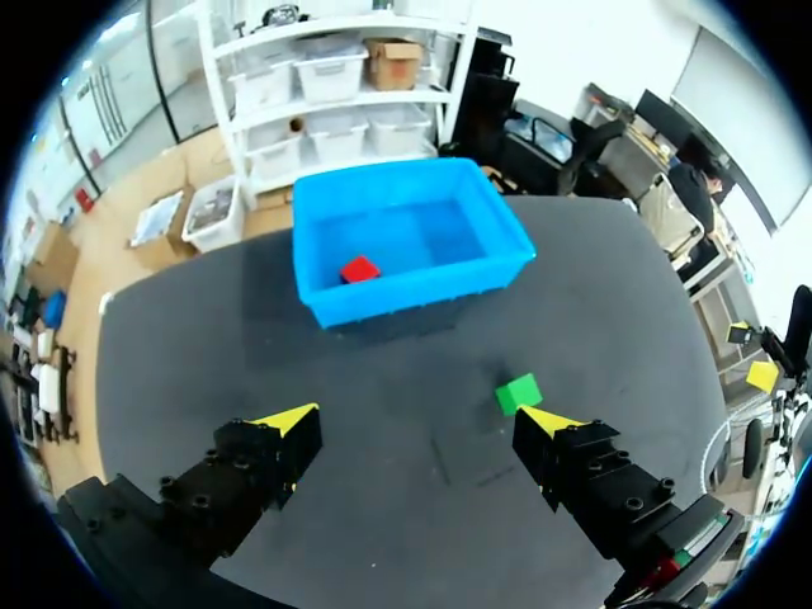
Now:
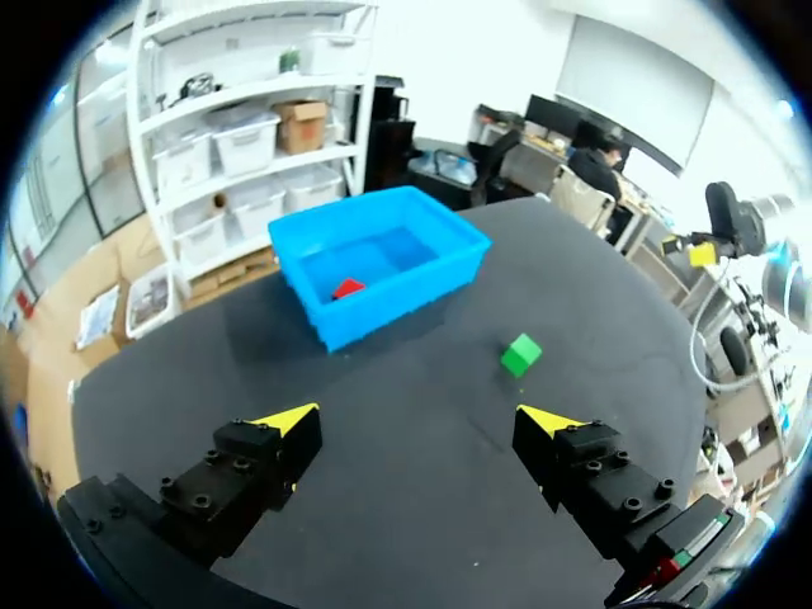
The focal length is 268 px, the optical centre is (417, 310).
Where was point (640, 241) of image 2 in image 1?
[715, 283]
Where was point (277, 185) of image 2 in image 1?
[361, 117]
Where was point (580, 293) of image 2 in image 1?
[625, 336]
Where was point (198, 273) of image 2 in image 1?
[266, 188]
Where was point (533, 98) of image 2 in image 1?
[647, 93]
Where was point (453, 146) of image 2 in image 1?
[555, 118]
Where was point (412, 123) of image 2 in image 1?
[516, 84]
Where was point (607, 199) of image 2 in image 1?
[697, 227]
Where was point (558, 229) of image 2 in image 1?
[633, 248]
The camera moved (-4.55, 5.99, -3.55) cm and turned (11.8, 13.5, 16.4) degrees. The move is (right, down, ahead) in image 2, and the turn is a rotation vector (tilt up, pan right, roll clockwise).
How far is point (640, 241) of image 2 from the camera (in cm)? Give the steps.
Match in image 1: (715, 283)
Lens distortion: too large to triangulate
Estimated depth ≈ 172.2 cm
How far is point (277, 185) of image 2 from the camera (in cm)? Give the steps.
Match in image 1: (361, 117)
Lens distortion: too large to triangulate
Estimated depth ≈ 119.9 cm
